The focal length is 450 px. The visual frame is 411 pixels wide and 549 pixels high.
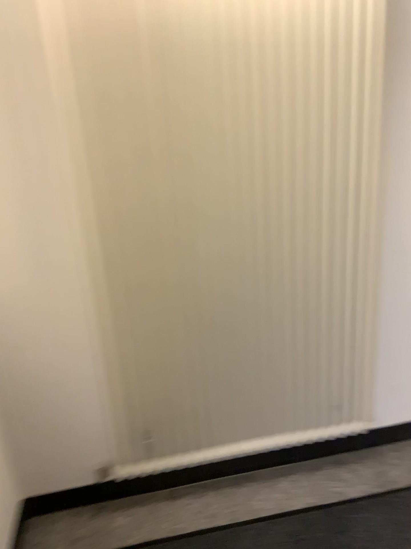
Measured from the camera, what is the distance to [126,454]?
174cm

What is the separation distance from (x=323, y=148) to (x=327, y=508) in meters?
1.30

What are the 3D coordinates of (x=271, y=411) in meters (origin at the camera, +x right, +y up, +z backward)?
(0.26, -0.56, -1.76)

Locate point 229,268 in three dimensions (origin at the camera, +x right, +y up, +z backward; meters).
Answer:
(0.09, 0.00, -1.59)

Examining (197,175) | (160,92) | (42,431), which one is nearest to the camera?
(160,92)

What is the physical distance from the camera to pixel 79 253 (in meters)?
1.54

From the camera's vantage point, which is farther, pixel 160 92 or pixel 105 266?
pixel 105 266

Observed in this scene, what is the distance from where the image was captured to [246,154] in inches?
58.0

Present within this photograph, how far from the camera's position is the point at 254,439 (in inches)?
69.9

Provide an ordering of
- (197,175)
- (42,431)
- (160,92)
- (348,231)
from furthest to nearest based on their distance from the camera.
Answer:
(42,431), (348,231), (197,175), (160,92)

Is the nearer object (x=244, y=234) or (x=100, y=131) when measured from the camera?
(x=100, y=131)

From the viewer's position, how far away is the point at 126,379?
65.7 inches

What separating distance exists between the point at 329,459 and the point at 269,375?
0.54m

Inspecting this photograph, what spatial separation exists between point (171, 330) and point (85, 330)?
31 cm

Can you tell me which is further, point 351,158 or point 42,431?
point 42,431

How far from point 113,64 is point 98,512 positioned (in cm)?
160

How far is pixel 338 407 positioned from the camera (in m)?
1.82

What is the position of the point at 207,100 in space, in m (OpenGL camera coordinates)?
(0.01, 0.51, -1.38)

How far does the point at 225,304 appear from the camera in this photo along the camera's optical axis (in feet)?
5.24

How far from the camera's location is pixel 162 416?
171 cm

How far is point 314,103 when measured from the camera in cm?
144

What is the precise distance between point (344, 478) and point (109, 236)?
52.4 inches

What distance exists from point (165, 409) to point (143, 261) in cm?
58
